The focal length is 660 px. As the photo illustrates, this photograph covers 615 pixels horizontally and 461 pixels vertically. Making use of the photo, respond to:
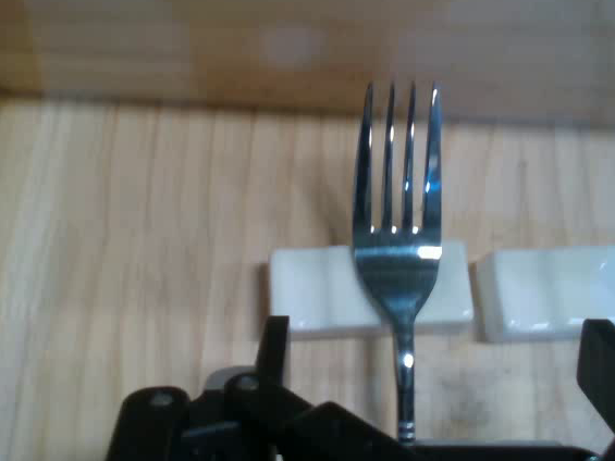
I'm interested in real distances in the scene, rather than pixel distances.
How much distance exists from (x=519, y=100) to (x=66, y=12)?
0.571 feet

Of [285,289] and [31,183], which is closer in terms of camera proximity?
[285,289]

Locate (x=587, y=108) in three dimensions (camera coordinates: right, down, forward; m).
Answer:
(0.114, -0.050, 0.269)

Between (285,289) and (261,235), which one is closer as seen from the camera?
(285,289)

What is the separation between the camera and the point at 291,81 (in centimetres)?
26.0

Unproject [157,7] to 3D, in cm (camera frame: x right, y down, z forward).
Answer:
(-5.1, -7.6, 22.4)

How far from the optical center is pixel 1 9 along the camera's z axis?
0.751 feet

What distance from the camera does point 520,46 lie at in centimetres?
23.4

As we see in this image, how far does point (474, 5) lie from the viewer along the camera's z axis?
0.707ft

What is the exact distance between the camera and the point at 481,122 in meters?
0.28

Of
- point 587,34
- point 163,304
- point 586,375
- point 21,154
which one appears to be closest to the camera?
point 586,375

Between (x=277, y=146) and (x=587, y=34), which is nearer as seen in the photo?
(x=587, y=34)

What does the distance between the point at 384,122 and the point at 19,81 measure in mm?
149

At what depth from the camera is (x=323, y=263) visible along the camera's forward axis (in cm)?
24.0

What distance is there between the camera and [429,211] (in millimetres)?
242

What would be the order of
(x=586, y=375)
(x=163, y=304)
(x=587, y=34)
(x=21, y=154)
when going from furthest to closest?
(x=21, y=154) → (x=163, y=304) → (x=587, y=34) → (x=586, y=375)

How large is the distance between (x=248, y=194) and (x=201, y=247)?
0.03m

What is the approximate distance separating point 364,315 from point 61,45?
0.491ft

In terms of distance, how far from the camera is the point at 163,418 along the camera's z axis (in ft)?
0.38

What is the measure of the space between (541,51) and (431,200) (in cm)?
6.5

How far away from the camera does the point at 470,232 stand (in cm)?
26.6

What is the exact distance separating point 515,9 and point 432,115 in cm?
4.6

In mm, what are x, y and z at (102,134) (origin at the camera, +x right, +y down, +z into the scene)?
(-85, -40, 276)
